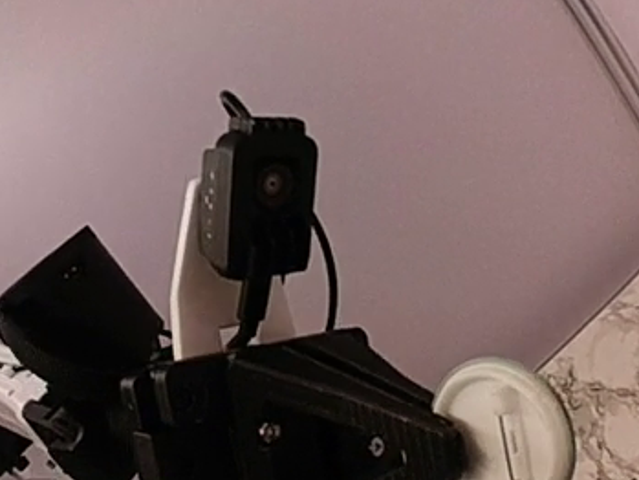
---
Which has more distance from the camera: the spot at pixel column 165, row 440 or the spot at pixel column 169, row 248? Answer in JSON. {"answer": "spot at pixel column 169, row 248"}
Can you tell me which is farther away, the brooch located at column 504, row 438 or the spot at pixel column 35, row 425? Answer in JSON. {"answer": "spot at pixel column 35, row 425"}
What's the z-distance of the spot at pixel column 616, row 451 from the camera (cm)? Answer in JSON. {"answer_cm": 52.8}
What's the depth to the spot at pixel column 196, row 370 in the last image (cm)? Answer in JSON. {"answer_cm": 19.3}
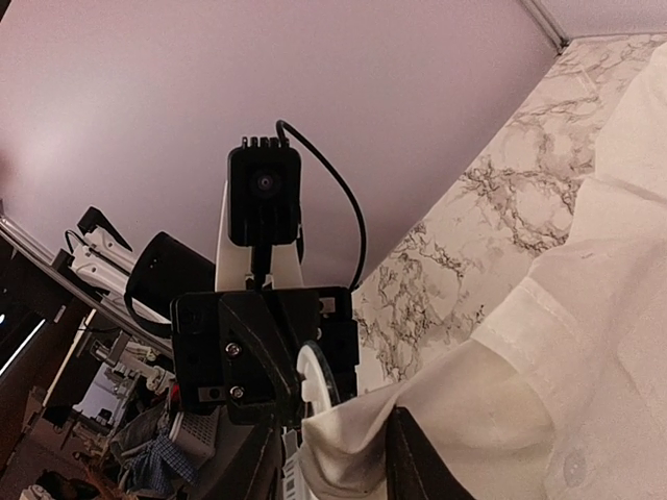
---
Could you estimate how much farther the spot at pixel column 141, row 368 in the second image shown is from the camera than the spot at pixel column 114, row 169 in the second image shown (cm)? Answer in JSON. {"answer_cm": 63.7}
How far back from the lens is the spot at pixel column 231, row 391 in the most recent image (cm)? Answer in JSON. {"answer_cm": 15.6}
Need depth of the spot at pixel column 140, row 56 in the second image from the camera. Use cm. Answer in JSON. {"answer_cm": 50.1}
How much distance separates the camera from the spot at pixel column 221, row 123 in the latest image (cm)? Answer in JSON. {"answer_cm": 56.9}
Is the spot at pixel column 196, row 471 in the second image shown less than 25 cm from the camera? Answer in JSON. {"answer": false}
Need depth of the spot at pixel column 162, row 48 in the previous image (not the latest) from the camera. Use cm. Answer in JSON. {"answer_cm": 69.0}
